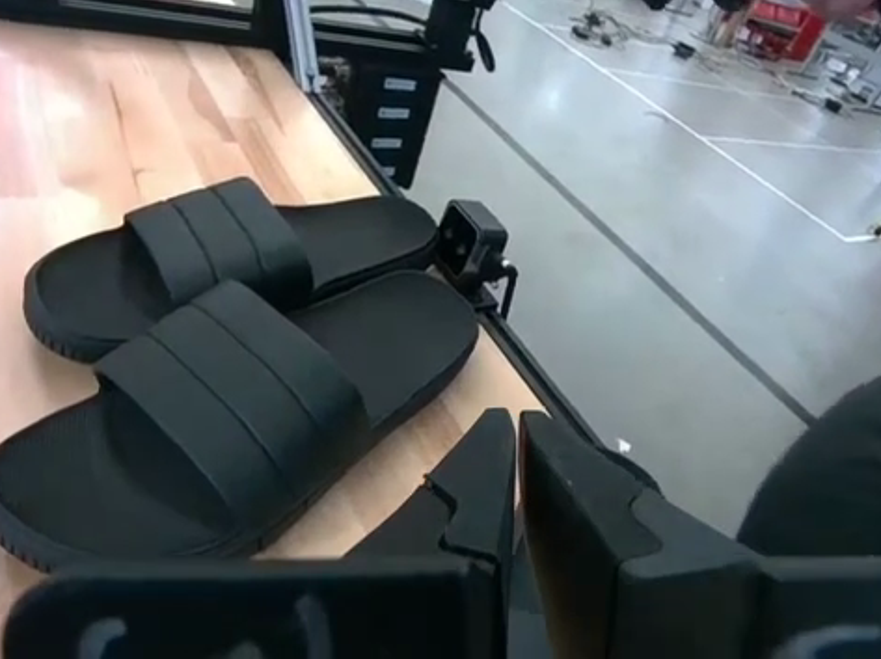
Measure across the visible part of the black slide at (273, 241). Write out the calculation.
Real size ≈ 26.2 cm
Edges: (24, 304), (416, 206)
Size in pixels = √((416 - 24)² + (304 - 206)²) = 404 px
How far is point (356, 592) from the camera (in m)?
0.035
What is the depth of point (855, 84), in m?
5.184
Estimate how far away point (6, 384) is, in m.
0.282
